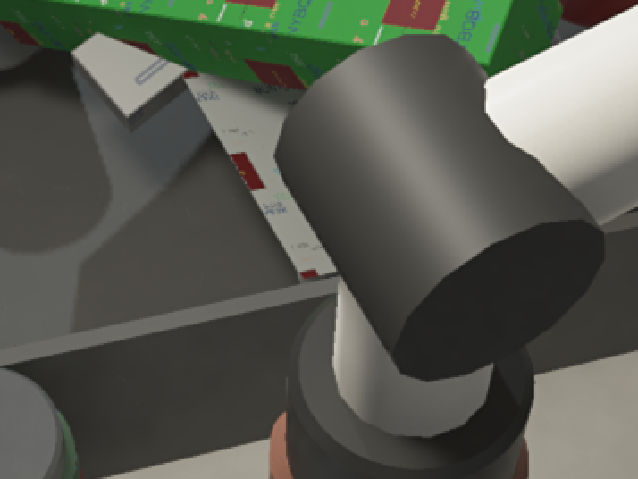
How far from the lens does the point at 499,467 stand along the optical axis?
407mm

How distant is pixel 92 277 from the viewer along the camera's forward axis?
0.803 metres

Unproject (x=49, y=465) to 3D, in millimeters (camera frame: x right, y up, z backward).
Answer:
(-103, -86, -588)

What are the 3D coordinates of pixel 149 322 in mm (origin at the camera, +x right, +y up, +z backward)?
(-72, -35, -650)

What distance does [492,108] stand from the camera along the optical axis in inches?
13.57

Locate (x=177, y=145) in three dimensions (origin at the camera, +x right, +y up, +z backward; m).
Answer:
(-0.079, 0.053, -0.854)

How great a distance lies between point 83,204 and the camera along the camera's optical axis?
2.723ft

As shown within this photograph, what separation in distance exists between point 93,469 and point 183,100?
238 millimetres

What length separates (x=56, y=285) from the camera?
0.800 meters

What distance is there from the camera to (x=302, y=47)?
66.9 centimetres

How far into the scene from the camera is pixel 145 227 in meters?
0.822

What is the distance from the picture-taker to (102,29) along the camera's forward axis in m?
0.736

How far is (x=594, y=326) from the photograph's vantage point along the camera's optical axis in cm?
74.9

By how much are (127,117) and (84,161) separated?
0.382 feet
